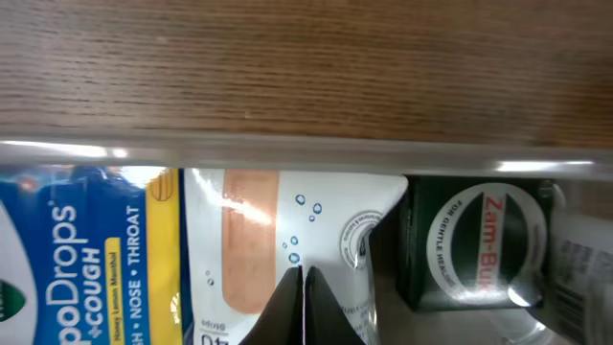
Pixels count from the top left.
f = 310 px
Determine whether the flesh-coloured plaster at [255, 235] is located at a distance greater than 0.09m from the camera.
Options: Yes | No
Yes

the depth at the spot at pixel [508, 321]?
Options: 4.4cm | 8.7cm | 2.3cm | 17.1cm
17.1cm

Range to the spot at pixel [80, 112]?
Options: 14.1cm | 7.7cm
14.1cm

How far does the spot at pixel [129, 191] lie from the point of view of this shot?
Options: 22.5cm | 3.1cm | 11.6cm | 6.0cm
11.6cm

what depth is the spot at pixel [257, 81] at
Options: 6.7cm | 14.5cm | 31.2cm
14.5cm

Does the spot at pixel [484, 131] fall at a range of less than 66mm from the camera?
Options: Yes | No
No

